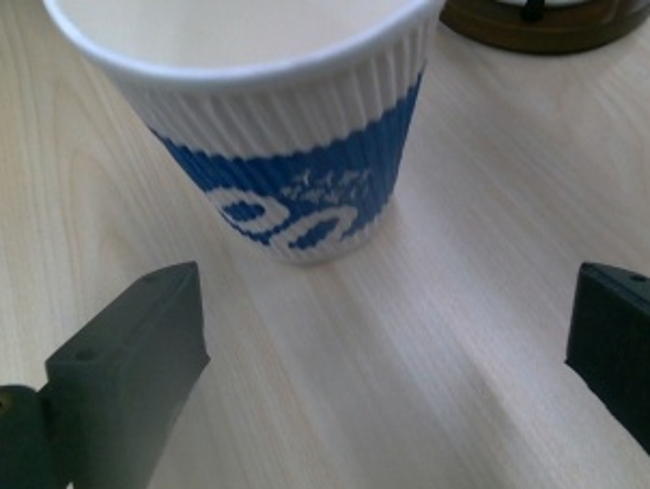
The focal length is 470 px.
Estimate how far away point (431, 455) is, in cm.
13.0
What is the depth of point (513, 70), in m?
0.19
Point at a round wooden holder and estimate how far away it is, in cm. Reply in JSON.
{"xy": [577, 26], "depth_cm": 17.7}
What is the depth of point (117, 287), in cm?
15.7
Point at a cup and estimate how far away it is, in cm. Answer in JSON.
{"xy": [276, 113], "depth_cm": 7.8}
